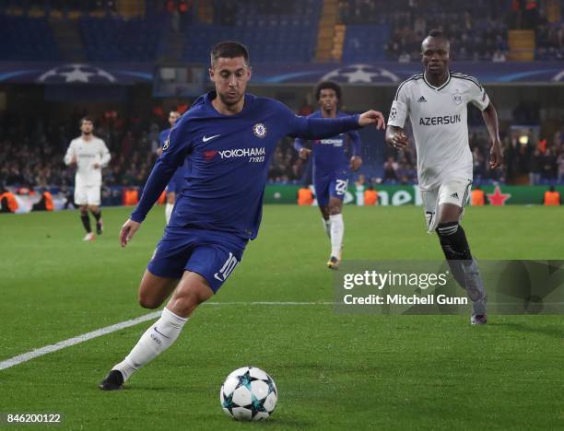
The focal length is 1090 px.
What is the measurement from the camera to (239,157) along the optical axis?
672 cm

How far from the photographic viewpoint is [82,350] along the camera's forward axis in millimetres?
8164

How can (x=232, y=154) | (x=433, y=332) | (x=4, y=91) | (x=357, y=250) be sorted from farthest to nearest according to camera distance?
(x=4, y=91), (x=357, y=250), (x=433, y=332), (x=232, y=154)

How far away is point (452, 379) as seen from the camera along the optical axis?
6910mm

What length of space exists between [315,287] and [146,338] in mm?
6034

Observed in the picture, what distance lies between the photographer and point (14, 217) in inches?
1089

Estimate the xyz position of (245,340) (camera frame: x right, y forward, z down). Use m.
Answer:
(-0.29, 8.60, 0.98)

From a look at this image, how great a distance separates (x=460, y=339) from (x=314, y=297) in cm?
318

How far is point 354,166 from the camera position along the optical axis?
15.0 metres

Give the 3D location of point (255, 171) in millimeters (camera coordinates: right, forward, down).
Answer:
(-163, 6781, -272)

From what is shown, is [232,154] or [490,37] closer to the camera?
[232,154]

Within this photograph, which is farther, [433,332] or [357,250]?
[357,250]

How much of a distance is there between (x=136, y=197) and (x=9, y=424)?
29734 millimetres

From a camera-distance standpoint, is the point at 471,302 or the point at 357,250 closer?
the point at 471,302

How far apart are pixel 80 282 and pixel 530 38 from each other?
29732 mm

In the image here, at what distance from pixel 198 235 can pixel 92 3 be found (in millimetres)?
37786

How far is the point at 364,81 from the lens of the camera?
37156 millimetres

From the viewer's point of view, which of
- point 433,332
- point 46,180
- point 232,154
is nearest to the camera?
point 232,154

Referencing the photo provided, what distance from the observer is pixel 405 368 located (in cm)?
731

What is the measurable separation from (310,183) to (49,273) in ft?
73.1

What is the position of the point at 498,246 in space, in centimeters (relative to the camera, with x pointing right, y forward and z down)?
(357, 1803, 51)

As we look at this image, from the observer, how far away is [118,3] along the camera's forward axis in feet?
141

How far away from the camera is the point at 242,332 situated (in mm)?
9023
